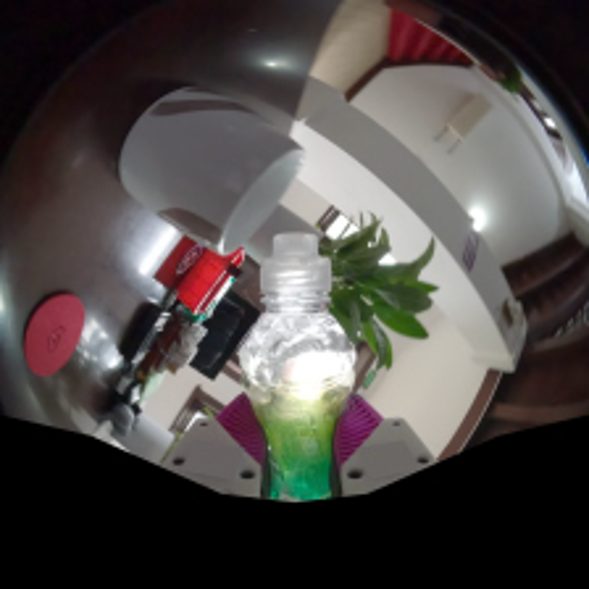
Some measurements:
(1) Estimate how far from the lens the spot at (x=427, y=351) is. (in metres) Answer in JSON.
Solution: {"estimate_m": 2.9}
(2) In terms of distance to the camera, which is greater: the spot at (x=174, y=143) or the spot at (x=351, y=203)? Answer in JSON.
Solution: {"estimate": "spot at (x=351, y=203)"}
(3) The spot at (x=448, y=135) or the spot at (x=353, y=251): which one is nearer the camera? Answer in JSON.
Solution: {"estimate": "spot at (x=353, y=251)"}
